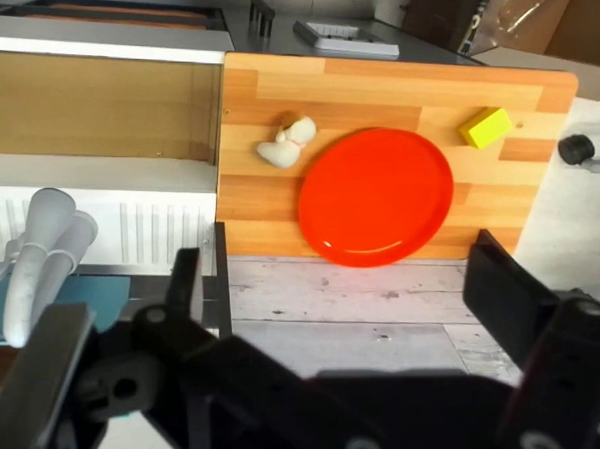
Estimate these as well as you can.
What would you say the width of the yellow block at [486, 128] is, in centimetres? Probably around 3.8 centimetres.
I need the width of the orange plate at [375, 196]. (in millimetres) Maybe 186 millimetres.
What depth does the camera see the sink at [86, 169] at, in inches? Roughly 24.4 inches from the viewpoint.
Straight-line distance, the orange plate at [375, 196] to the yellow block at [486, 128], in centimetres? I get 14.3 centimetres.
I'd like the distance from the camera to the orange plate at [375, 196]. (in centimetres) Maybe 59.1 centimetres.
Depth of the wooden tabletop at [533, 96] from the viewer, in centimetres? Around 55.5 centimetres.
